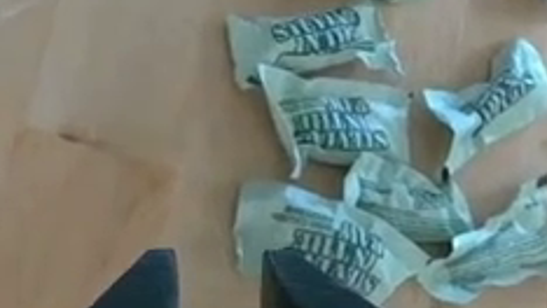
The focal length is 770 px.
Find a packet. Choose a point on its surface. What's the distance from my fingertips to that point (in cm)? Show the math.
Where the fingertips would meet: at (237, 295), depth ≈ 10.9 cm
Packet: at (337, 115), depth ≈ 22.1 cm
Forward = object depth − fingertip depth = 22.1 − 10.9 = 11.2 cm
Right of the fingertips ≈ 4.0 cm
Down from the fingertips ≈ -3.3 cm
Total distance = √(forward² + right² + down²) = √(11.2² + 4.0² + (-3.3)²) = 12.3 cm
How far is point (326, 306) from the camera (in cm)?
8.6
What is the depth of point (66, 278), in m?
0.198
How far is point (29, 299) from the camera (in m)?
0.194
